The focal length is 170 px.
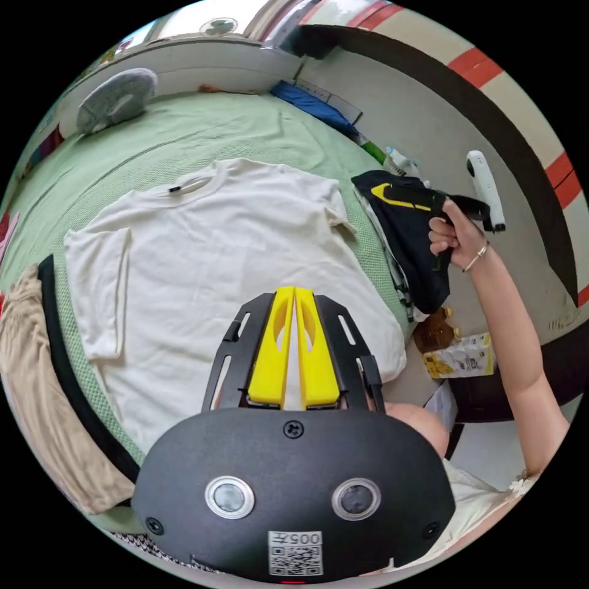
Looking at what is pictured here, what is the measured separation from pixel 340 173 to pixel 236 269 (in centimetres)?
51.7

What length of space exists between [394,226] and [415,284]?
0.160 metres

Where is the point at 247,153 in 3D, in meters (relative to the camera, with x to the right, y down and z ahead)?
(-0.141, -0.409, 0.369)

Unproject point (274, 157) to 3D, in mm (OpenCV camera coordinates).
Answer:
(-68, -410, 401)

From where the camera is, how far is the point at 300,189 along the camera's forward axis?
0.385 meters

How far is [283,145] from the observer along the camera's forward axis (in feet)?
1.471

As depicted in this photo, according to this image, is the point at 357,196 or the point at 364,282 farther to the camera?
the point at 357,196

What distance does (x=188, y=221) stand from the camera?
0.251m

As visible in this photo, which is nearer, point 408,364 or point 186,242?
point 186,242

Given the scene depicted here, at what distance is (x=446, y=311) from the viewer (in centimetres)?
99.5

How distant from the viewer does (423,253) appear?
0.380m

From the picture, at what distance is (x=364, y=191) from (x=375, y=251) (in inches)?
7.35

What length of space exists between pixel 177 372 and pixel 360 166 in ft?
3.073

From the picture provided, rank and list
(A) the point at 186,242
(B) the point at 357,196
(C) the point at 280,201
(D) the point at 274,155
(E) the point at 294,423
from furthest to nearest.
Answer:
(B) the point at 357,196 → (D) the point at 274,155 → (C) the point at 280,201 → (A) the point at 186,242 → (E) the point at 294,423

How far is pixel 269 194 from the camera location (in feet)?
1.118

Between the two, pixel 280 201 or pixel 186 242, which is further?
pixel 280 201

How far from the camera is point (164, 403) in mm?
169

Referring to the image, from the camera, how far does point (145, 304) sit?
196 millimetres

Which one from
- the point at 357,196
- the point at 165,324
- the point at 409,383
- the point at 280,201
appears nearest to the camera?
the point at 165,324

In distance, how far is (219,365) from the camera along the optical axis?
0.231 feet

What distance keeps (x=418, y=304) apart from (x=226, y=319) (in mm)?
424

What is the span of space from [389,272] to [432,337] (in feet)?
3.845

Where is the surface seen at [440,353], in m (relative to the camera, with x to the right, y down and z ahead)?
(1.195, 0.462, 1.101)
